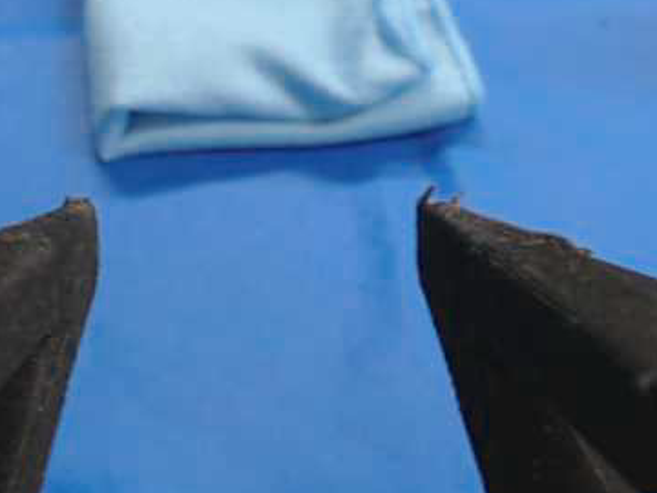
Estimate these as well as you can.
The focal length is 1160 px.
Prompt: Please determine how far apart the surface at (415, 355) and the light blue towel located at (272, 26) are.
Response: Close to 6.4 inches.

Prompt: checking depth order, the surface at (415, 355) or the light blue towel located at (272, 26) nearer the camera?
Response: The surface at (415, 355) is in front.

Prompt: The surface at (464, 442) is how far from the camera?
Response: It's roughly 14.1 inches from the lens.

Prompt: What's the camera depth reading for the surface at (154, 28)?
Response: Depth: 18.1 inches.

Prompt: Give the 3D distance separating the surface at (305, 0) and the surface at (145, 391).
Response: Estimated: 7.9 inches.

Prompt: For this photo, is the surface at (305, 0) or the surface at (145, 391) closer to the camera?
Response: The surface at (145, 391) sits closer.

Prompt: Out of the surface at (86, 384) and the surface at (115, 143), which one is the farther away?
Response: It's the surface at (115, 143).

